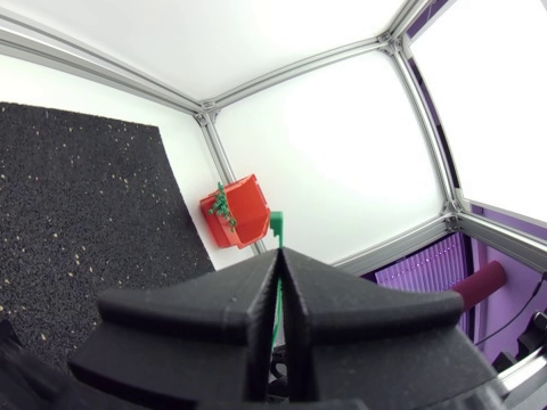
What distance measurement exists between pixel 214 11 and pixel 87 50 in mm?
243

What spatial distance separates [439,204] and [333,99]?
57.1 cm

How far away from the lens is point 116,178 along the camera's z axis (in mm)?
336

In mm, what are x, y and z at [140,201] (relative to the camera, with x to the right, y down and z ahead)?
(-215, -3, 381)

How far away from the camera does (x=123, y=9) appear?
0.256 meters

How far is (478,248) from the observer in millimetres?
2317

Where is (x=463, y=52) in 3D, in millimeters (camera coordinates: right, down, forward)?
(498, -387, 450)

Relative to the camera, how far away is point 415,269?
103.36 inches

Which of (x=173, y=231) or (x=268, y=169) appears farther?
(x=268, y=169)

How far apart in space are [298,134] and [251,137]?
0.164 meters

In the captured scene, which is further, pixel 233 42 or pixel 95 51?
pixel 233 42

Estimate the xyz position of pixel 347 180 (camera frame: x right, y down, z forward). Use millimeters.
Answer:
(257, -84, 876)

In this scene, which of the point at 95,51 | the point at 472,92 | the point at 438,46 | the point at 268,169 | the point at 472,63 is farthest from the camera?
the point at 268,169

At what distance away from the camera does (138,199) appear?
0.375 m

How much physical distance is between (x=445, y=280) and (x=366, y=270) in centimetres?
256.5

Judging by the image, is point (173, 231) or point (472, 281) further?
point (472, 281)

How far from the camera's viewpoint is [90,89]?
32.4 centimetres

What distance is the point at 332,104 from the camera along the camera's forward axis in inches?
32.73

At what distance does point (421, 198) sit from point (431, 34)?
23.04 inches

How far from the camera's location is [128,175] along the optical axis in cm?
36.7

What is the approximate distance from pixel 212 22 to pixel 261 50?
9.46 inches

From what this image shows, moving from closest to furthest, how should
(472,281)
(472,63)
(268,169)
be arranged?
1. (472,63)
2. (268,169)
3. (472,281)

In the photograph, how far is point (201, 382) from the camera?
0.106ft
